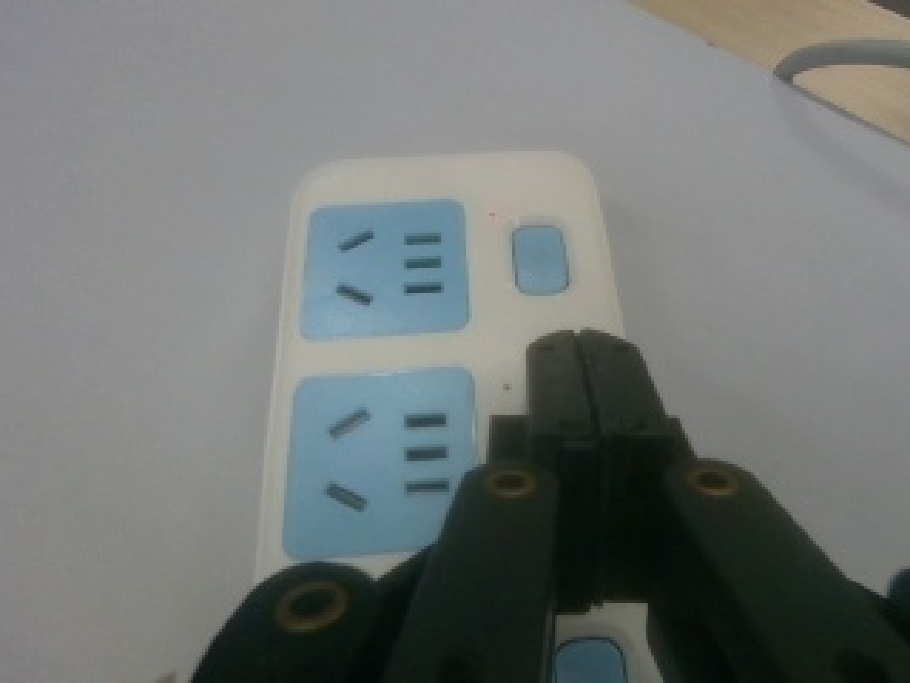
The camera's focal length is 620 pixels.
[INFO] the small blue switch located at <536, 257> depth value: 5 in.
